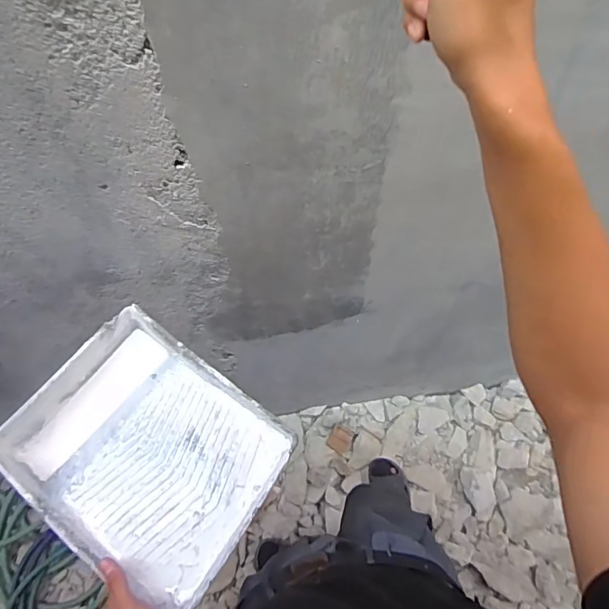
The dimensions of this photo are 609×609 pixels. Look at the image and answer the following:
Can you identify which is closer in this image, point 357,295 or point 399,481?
point 357,295

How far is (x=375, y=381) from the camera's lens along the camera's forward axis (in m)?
1.452

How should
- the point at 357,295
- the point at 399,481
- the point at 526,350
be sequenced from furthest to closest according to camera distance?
the point at 399,481 > the point at 357,295 > the point at 526,350

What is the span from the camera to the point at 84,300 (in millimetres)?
828

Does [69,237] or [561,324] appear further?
[69,237]

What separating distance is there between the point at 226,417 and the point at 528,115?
57.3 cm

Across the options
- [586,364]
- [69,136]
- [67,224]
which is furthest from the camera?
[67,224]

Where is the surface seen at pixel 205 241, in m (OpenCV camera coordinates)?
(-0.154, -0.099, 0.723)

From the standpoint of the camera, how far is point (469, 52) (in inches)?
10.20

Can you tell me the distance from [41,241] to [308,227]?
1.289ft

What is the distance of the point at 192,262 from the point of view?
77.4cm

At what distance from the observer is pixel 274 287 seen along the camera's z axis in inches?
34.76

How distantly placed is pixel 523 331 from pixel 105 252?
0.582 meters

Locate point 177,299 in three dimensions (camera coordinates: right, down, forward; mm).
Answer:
(-235, -11, 872)

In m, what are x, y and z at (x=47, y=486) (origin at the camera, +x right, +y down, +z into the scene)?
(-0.375, 0.263, 0.700)

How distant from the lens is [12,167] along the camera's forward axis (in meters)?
0.533

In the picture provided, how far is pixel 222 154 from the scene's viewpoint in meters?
0.564

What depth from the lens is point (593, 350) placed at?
13.15 inches

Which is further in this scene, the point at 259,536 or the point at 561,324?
the point at 259,536

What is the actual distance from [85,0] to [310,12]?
7.85 inches

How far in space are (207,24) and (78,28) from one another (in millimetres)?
116

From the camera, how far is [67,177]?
55.8 centimetres

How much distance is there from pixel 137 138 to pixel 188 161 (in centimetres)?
6.6
